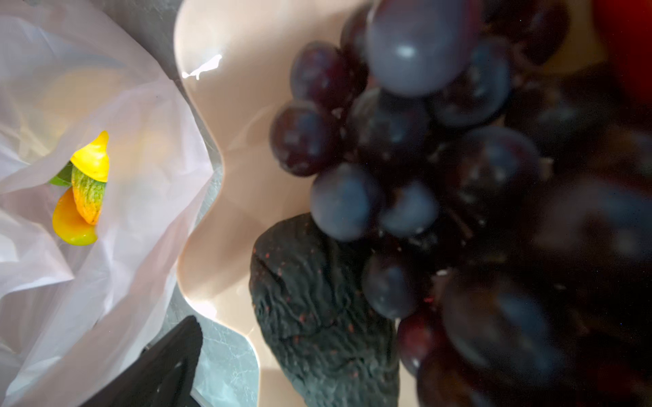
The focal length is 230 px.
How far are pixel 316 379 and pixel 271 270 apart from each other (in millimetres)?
37

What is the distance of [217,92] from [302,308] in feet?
0.245

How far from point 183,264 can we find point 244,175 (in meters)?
0.046

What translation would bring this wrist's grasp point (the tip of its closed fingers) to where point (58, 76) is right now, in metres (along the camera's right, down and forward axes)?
(-0.157, -0.119, 0.041)

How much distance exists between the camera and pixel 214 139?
0.091m

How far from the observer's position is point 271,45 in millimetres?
74

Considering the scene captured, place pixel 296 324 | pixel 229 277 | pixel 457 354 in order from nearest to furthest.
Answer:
pixel 457 354 < pixel 296 324 < pixel 229 277

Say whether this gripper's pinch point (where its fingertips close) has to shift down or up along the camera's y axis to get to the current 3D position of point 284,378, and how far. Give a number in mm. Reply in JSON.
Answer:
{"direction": "down", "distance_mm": 35}

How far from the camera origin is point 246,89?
82 millimetres

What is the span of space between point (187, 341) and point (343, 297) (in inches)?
2.46

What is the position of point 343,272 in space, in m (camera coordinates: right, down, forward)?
(0.008, 0.023, 0.077)

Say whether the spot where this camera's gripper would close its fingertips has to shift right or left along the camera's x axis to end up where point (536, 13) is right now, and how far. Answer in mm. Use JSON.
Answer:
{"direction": "right", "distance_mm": 49}

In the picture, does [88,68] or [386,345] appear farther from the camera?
[88,68]

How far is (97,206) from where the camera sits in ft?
0.781

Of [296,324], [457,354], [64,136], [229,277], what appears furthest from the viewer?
[64,136]

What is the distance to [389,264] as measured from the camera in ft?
0.208

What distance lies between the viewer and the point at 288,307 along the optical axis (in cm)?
7.6

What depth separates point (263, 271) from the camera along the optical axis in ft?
0.265

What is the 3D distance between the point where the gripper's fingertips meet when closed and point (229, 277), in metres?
0.050

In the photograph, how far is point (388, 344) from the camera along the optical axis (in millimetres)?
78

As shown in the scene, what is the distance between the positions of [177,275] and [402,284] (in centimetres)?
9.6

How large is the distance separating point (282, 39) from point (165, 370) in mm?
107

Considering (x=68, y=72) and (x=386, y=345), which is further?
(x=68, y=72)

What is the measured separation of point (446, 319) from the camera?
0.044 m

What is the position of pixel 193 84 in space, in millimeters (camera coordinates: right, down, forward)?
(-42, -35, 76)

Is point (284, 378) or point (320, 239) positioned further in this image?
point (284, 378)

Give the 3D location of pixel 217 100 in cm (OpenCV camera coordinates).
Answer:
(-3.6, -3.2, 8.1)
